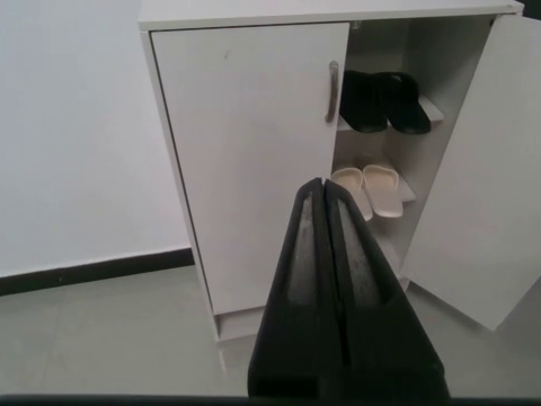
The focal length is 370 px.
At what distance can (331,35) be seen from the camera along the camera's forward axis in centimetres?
45.5

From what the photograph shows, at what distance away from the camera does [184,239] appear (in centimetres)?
102.3

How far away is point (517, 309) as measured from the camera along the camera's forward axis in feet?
3.25

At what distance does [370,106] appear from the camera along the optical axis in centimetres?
65.3

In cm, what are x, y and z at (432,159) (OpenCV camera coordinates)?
(32.1, -8.6, 72.1)

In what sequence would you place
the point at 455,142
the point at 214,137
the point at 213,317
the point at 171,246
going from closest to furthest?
1. the point at 214,137
2. the point at 455,142
3. the point at 213,317
4. the point at 171,246

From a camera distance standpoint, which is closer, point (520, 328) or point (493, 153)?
point (493, 153)

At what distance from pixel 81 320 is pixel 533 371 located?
115.4cm

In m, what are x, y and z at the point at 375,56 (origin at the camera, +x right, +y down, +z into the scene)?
(0.223, -0.310, 0.779)

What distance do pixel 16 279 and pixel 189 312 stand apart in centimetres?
45.6

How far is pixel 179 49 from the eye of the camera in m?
0.43

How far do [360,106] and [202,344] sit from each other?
67.6cm

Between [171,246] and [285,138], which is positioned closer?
[285,138]

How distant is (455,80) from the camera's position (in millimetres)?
615

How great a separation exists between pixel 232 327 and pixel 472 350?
61.7 centimetres

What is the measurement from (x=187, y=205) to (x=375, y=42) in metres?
0.51

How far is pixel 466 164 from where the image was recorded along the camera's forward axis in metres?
0.63

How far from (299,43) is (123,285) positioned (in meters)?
0.85

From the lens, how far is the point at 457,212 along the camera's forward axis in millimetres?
693

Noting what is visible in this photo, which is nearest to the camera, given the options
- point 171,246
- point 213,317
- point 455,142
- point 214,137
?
point 214,137

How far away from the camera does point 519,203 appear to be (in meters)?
0.60

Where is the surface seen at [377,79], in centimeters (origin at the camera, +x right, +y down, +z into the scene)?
(20.8, -24.1, 71.7)
